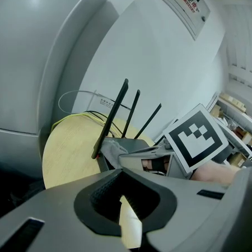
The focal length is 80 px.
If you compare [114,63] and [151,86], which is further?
[151,86]

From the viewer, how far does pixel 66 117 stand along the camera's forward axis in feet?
0.955

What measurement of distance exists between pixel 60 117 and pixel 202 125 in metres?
0.830

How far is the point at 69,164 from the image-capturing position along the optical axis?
17.5 centimetres

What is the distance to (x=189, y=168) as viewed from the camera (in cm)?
8.2

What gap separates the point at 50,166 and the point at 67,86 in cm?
55.1

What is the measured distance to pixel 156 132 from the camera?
2.986 feet

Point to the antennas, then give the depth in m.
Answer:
(110,118), 0.170 m

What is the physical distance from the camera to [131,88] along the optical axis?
53.1 centimetres

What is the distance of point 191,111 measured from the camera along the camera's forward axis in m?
0.091

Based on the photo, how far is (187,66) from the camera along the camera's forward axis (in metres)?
0.545

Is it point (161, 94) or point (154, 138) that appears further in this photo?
point (154, 138)

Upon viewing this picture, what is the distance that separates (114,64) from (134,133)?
16.73 inches

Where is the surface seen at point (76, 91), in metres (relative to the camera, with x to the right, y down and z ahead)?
(-0.289, -0.205, 0.436)

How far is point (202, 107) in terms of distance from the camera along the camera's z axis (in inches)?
3.34

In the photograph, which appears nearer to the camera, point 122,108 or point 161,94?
point 122,108

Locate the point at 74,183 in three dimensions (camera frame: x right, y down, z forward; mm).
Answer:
(-48, 54, 62)

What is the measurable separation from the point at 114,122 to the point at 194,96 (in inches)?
37.76
